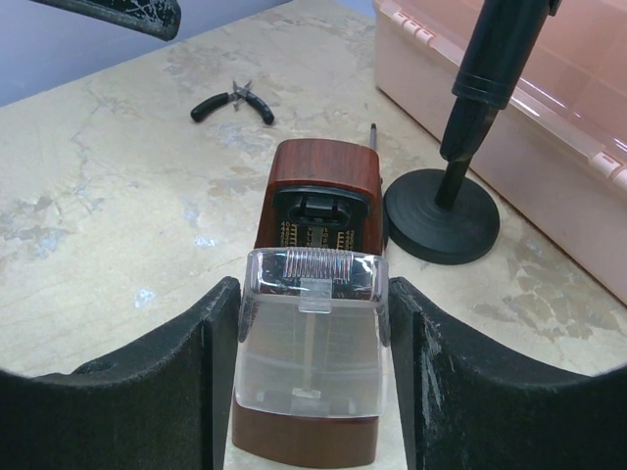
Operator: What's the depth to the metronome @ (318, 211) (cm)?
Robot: 14.2 cm
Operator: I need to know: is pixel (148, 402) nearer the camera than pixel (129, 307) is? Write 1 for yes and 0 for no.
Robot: 1
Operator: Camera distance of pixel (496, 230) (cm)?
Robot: 37.7 cm
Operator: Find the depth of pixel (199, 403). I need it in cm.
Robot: 9.3 cm
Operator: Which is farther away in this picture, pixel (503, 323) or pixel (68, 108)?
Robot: pixel (68, 108)
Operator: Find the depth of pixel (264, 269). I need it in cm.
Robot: 10.8 cm
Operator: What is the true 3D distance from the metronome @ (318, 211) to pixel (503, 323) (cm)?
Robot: 25.3 cm
